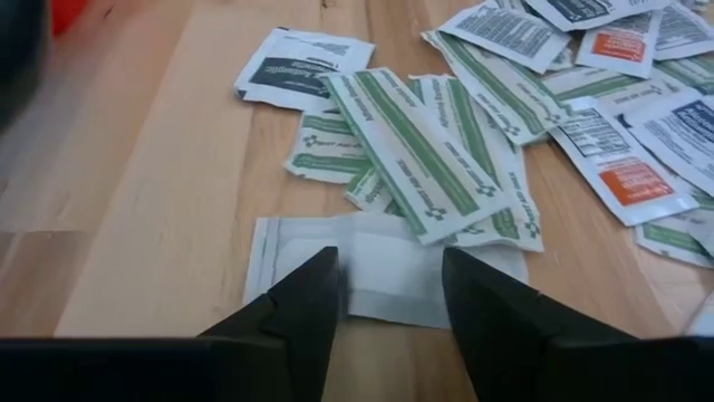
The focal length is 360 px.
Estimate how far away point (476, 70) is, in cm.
14.0
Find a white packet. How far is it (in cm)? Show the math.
Location: (633, 184)
Edge pixels: (571, 121), (663, 216)
Size in pixels = √((663 - 571)² + (216 - 121)²) = 132 px
Physical size ≈ 4.1 cm
Distance = focal length × physical size / size in pixels = 360 × 4.1 / 132 = 11.2 cm
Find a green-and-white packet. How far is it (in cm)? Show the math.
Location: (328, 160)
Edge pixels: (297, 136), (369, 164)
Size in pixels = √((369 - 297)² + (164 - 136)²) = 77 px
Physical size ≈ 2.6 cm
Distance = focal length × physical size / size in pixels = 360 × 2.6 / 77 = 12.2 cm
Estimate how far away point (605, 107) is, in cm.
13.1
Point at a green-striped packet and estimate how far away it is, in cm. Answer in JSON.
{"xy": [444, 191], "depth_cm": 10.7}
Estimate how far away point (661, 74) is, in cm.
14.2
